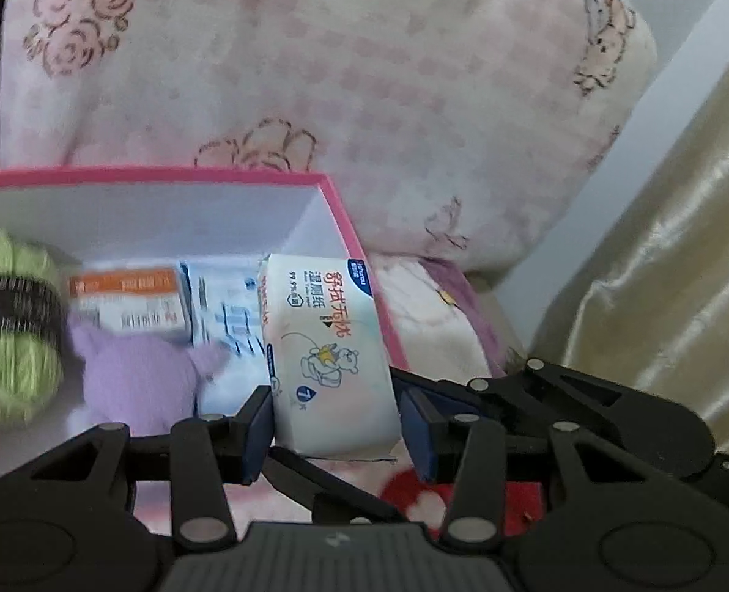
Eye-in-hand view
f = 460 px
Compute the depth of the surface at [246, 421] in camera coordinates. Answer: about 10.4 cm
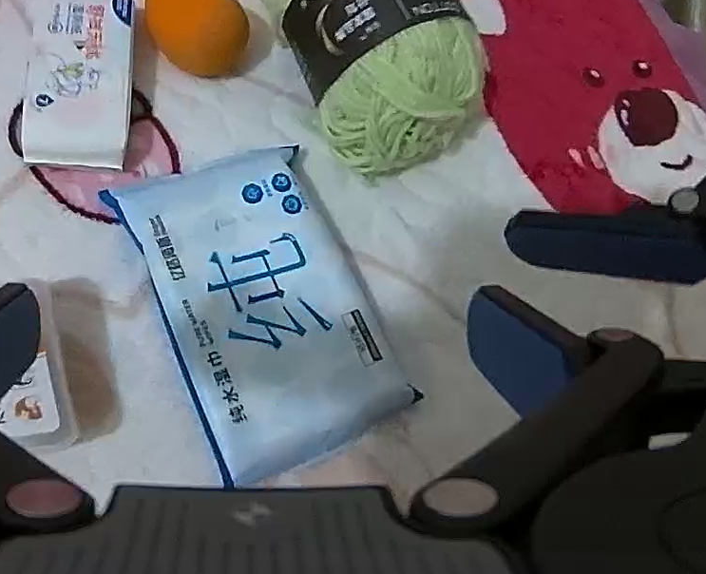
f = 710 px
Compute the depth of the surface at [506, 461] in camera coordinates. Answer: about 7.6 cm
